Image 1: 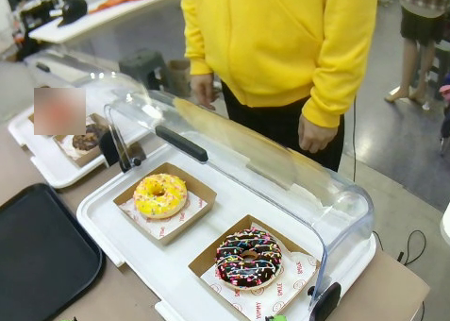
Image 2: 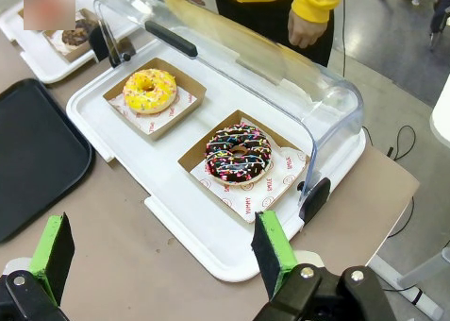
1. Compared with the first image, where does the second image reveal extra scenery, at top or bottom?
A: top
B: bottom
B
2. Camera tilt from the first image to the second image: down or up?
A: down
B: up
A
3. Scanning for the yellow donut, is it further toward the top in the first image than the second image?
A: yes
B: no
B
